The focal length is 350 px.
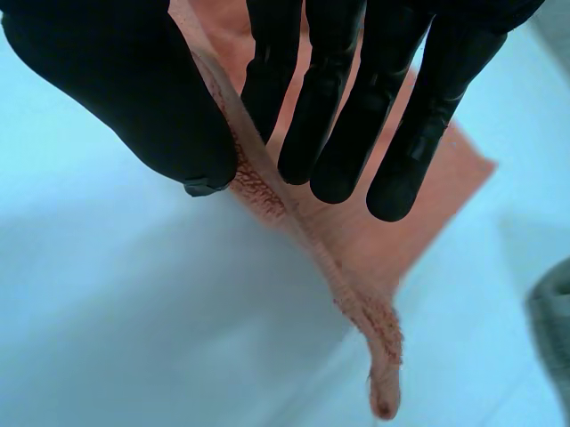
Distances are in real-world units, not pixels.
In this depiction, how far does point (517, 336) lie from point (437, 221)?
0.427ft

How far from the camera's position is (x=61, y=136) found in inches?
9.42

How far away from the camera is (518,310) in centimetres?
33.9

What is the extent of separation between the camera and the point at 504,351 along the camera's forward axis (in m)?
0.315

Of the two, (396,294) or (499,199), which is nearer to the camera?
(396,294)

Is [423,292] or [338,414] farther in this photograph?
[423,292]

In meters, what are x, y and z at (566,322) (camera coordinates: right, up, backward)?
(0.240, -0.094, -0.293)

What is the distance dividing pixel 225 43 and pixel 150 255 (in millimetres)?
192

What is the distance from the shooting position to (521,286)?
352mm

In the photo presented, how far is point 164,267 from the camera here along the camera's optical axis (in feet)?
0.768

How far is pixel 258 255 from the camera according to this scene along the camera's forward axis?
0.259 meters

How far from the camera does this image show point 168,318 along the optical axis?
0.225 meters

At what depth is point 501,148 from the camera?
1.415 ft

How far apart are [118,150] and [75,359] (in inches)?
5.45

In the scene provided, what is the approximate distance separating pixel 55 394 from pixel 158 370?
0.054 m

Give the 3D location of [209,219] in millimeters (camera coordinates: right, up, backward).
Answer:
(-52, -6, -255)

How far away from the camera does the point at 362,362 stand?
26.2 centimetres

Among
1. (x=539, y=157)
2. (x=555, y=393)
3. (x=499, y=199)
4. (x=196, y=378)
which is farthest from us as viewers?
(x=539, y=157)

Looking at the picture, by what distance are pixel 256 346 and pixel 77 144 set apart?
7.30 inches

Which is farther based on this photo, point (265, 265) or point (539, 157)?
point (539, 157)

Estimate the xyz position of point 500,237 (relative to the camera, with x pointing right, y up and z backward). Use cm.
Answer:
(23.0, -2.8, -36.8)

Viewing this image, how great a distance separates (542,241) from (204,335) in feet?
1.265

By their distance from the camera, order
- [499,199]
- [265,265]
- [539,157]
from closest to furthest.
1. [265,265]
2. [499,199]
3. [539,157]
